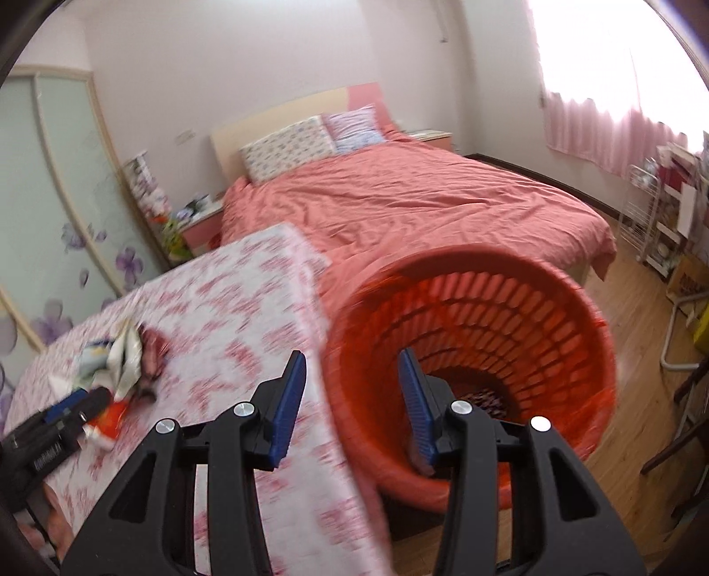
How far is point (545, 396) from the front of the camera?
261mm

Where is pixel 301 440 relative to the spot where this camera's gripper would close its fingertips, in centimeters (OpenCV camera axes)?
(-3.9, 7.3, 4.5)

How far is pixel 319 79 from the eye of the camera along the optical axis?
1793mm

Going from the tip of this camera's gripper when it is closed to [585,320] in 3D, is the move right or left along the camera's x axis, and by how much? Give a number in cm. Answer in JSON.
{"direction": "right", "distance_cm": 22.3}

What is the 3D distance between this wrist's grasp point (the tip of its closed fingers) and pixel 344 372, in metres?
0.12

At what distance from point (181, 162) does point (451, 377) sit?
2.42 metres

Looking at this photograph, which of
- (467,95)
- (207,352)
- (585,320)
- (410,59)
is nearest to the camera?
(585,320)

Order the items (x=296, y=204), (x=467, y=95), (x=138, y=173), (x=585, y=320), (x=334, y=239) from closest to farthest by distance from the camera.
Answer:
(x=585, y=320) < (x=334, y=239) < (x=296, y=204) < (x=138, y=173) < (x=467, y=95)

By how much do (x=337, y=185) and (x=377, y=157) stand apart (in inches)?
18.28

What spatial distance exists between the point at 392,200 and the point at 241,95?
1700 millimetres

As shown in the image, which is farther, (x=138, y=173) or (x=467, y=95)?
(x=467, y=95)

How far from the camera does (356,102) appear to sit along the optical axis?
192.7cm

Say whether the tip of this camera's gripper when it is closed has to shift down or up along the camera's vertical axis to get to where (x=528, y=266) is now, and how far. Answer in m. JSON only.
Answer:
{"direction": "up", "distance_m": 0.062}

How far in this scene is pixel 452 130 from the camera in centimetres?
242.6

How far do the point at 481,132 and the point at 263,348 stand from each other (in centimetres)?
312.0

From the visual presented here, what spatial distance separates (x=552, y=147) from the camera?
164.7 centimetres

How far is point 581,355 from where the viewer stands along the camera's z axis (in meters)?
0.19

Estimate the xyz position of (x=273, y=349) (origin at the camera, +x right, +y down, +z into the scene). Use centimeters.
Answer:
(-7.7, 5.7, 25.0)

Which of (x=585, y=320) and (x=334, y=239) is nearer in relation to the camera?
(x=585, y=320)

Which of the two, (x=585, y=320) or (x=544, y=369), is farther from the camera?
(x=544, y=369)

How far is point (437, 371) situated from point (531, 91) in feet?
8.55

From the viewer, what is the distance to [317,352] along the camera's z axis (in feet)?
0.82

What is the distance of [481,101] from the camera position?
2.13m

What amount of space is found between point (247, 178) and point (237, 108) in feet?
2.12

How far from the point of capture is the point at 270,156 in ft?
5.91

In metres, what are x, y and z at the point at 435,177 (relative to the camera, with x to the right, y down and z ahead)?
(0.391, -0.534, 1.193)

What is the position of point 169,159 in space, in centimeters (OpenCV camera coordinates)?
(-154.0, -108.9, 171.1)
